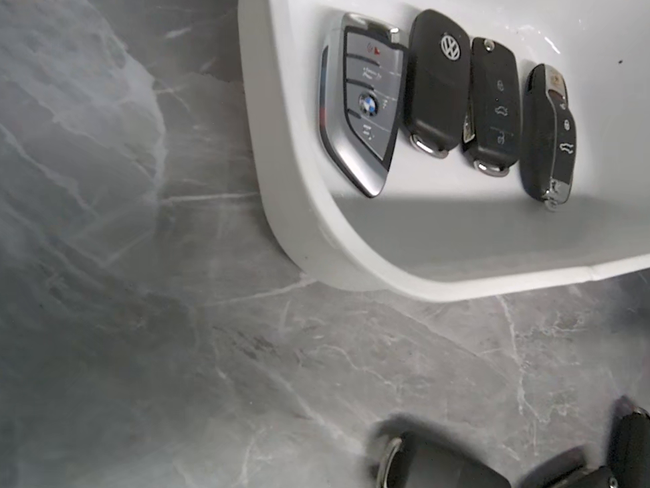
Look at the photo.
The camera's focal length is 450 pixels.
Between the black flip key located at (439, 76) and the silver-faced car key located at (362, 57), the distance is 4.1 cm.
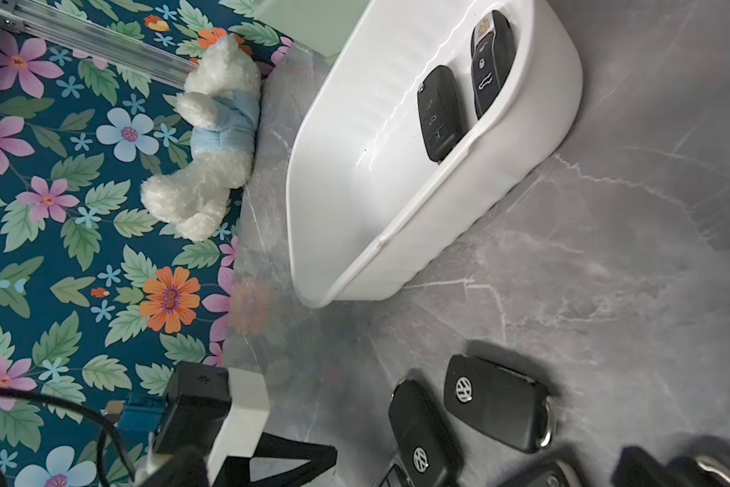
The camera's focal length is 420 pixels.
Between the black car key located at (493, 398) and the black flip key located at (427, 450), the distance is 5.9 cm.
